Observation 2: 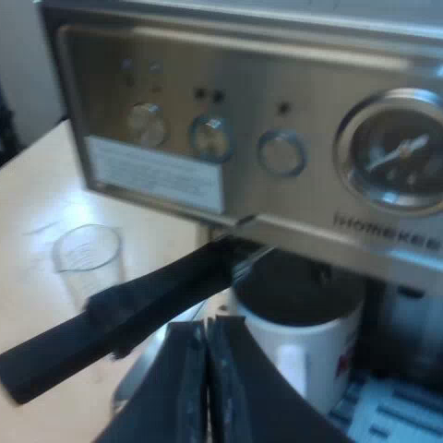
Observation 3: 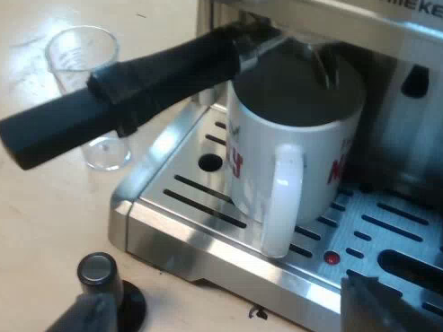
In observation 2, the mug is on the right.
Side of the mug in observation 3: right.
